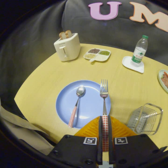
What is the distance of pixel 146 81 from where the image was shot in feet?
0.965

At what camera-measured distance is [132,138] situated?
1.83 inches

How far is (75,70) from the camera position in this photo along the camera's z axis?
0.428m

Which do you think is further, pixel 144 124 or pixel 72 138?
pixel 144 124

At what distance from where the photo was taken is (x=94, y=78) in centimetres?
36.3

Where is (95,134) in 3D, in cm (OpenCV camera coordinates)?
(0.8, 7.3, 7.6)

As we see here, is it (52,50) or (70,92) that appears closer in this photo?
(70,92)

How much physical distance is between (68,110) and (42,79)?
0.991 feet

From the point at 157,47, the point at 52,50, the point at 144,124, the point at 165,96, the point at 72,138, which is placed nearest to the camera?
the point at 72,138

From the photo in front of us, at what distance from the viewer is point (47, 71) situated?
0.483 metres

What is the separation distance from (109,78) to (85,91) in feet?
0.460

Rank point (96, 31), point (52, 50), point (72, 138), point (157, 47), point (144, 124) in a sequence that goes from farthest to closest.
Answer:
point (52, 50) → point (96, 31) → point (157, 47) → point (144, 124) → point (72, 138)

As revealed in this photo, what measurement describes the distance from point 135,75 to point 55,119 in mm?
461

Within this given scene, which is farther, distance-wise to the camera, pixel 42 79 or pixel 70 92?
pixel 42 79

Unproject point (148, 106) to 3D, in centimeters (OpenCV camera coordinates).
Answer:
(26.0, 11.0, 21.7)

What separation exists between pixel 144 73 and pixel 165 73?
15.2 cm

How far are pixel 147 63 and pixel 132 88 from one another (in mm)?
287

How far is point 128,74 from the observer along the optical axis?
0.341m

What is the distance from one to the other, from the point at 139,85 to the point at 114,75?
140 mm

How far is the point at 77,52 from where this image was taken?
48.2 centimetres

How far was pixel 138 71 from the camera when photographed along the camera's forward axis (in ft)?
1.096

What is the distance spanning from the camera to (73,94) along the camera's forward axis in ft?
1.046

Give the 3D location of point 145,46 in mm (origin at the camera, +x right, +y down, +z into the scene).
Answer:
(278, -224, 240)
